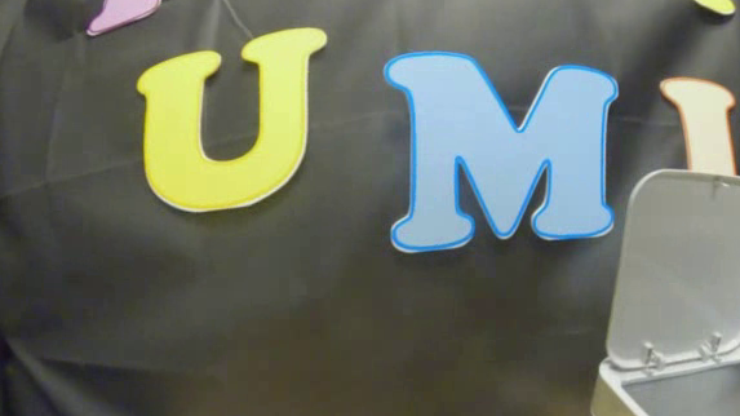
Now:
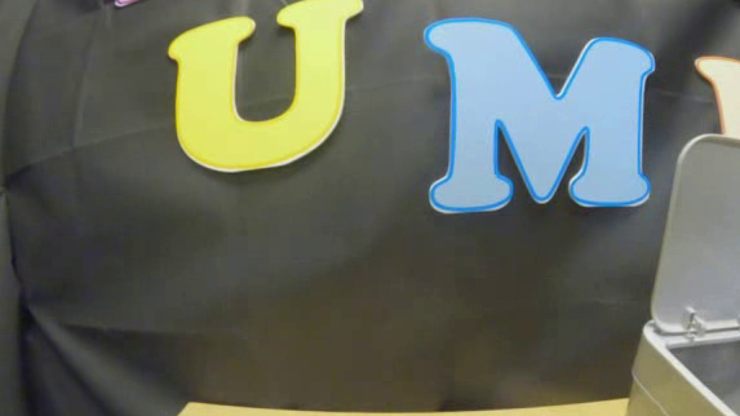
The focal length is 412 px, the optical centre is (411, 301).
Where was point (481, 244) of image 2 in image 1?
[445, 280]
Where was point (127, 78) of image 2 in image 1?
[98, 110]
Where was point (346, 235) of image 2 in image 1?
[313, 274]
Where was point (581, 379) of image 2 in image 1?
[550, 409]
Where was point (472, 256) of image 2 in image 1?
[436, 292]
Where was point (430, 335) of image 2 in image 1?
[398, 368]
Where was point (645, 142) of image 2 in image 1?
[608, 172]
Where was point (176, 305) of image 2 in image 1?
[149, 342]
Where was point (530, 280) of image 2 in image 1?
[493, 313]
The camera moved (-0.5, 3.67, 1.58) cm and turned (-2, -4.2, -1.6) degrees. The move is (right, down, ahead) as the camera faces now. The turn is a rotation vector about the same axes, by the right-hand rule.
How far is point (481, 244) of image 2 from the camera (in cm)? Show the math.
Match in image 1: (445, 280)
Lens distortion: too large to triangulate
Depth ≈ 56.1 cm
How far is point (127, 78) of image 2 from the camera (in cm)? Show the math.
Match in image 1: (98, 110)
Lens distortion: too large to triangulate
Depth ≈ 46.8 cm
